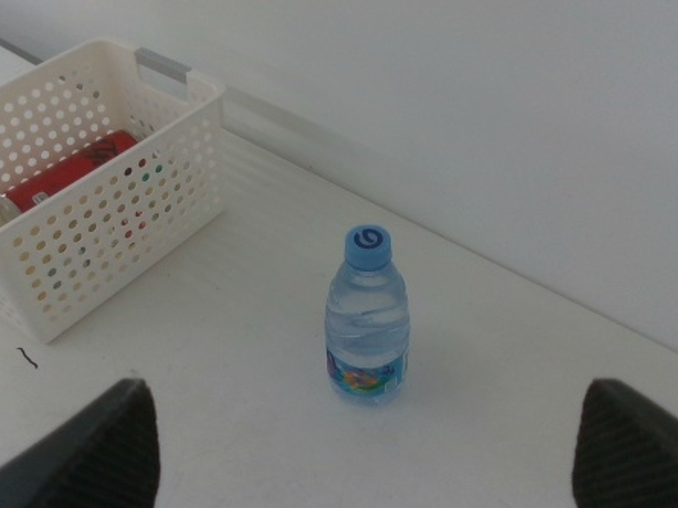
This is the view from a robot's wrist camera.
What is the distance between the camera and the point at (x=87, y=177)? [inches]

20.8 inches

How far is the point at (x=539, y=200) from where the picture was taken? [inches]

23.2 inches

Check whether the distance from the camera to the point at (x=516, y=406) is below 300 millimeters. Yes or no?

No

